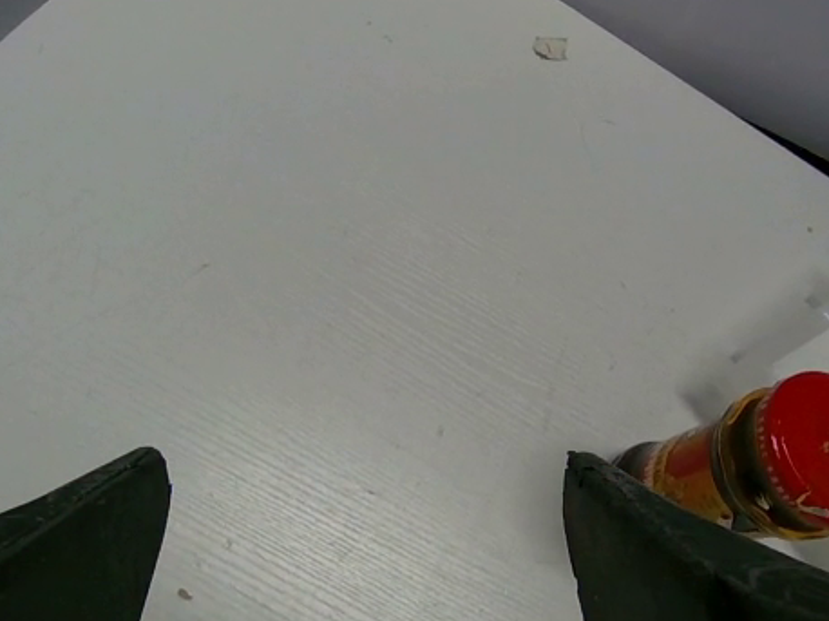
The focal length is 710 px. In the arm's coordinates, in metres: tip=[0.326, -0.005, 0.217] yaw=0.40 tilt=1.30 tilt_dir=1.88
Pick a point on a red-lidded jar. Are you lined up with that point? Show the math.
Red-lidded jar: at (802, 460)
Going straight down, the gripper lands at: (243, 586)
Gap right in the picture ≈ 0.194 m
Gap up in the picture ≈ 0.038 m
Picture right, in the arm's axes = (cos(yaw), sin(yaw)) = (cos(0.40), sin(0.40)) = (0.921, 0.389)
Picture up, in the arm's axes = (-sin(yaw), cos(yaw)) = (-0.389, 0.921)
Move = gap right × picture right + gap up × picture up = 0.194 × (0.921, 0.389) + 0.038 × (-0.389, 0.921) = (0.164, 0.110) m
Target = tip + move = (0.326, -0.005) + (0.164, 0.110) = (0.490, 0.105) m
Distance to move = √(0.164² + 0.110²) = 0.197 m
Lined up (within 0.02 m)? 0.197 ≥ 0.02, so no
